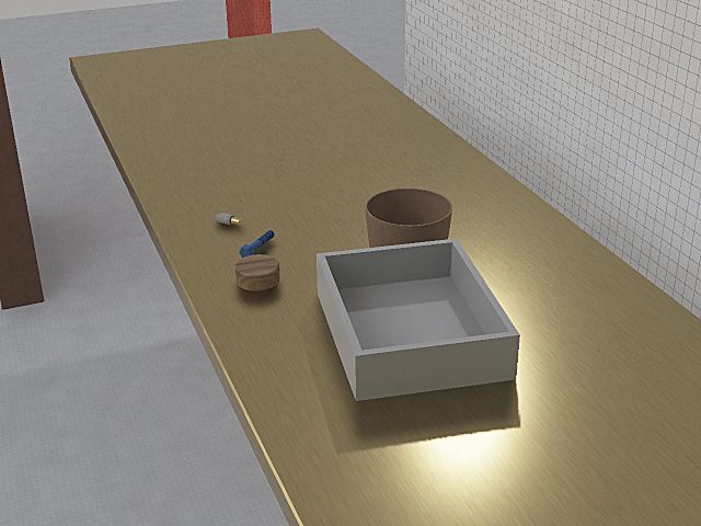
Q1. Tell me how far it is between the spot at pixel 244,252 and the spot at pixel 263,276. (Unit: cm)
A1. 7.9

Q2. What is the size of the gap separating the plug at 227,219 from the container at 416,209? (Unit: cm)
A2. 17.3

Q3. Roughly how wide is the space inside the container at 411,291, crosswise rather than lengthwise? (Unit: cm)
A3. 14.5

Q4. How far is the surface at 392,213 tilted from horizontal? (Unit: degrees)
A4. 84

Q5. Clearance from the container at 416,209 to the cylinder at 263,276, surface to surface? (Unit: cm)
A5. 11.3

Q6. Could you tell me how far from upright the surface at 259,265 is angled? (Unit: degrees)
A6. 90

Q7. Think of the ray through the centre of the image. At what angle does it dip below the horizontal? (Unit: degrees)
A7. 29

